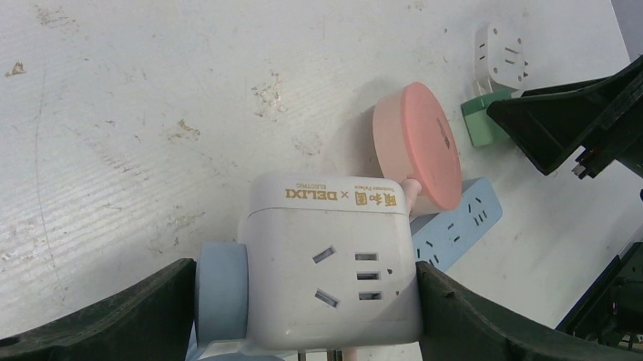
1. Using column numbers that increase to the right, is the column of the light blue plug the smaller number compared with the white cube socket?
Yes
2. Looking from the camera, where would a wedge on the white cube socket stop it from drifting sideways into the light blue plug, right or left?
Left
